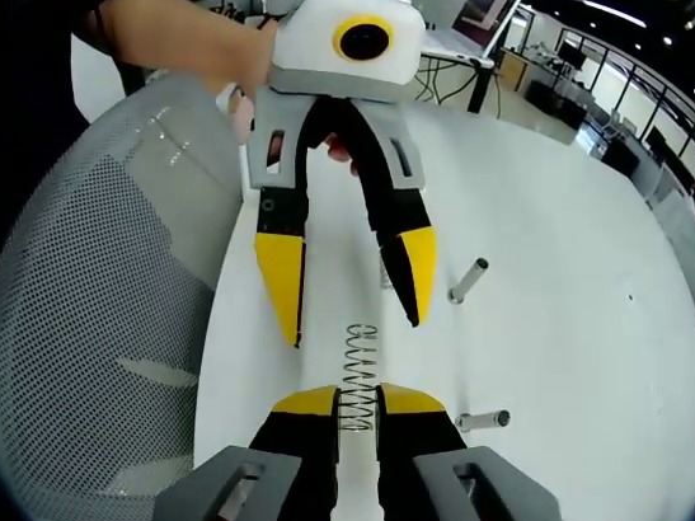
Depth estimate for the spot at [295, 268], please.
112 millimeters

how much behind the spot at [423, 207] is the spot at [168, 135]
73 millimeters

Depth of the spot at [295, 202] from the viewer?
116 millimeters

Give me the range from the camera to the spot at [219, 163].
286 millimeters

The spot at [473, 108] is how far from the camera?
588 millimeters

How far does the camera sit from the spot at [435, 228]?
286 millimeters

